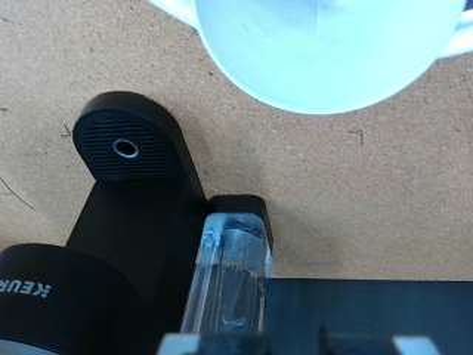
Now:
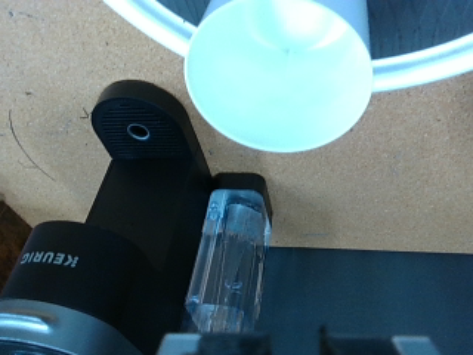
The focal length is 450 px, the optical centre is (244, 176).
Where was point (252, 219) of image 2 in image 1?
[251, 246]
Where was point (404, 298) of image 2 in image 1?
[420, 332]
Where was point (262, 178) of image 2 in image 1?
[262, 200]
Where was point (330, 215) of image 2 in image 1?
[336, 241]
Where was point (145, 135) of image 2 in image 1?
[133, 152]
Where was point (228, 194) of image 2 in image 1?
[224, 218]
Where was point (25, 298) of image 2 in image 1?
out of view
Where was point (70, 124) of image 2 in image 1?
[49, 144]
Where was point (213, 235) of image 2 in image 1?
[208, 265]
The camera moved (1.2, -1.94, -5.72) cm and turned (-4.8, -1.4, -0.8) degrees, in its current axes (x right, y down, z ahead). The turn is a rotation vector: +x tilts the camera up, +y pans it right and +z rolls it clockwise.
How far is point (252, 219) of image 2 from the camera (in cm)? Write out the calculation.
Match in image 1: (251, 246)
Lens distortion: small
Without the rotation = (251, 246) rotated by (4.8, 1.4, 0.8) degrees = (261, 208)
Disparity in y = 208 - 219 = -11 px
Pixels from centre = 208 - 176 = 32 px
Depth = (focal length * move down - pixels from centre * move ahead) / disparity = (450 * (-1.94) - 32 * (-5.72)) / (-11) = (-873 - (-183.04)) / (-11) = -689.96 / (-11) = 62.7 cm
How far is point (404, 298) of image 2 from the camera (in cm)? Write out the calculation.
Match in image 1: (420, 332)
Lens distortion: small
Without the rotation = (420, 332) rotated by (4.8, 1.4, 0.8) degrees = (426, 295)
Disparity in x = 426 - 404 = 22 px
Pixels from centre = 426 - 244 = 182 px
Depth = (focal length * move right - pixels from centre * move ahead) / disparity = (450 * 1.2 - 182 * (-5.72)) / 22 = (540 - (-1041.04)) / 22 = 1581.04 / 22 = 71.9 cm
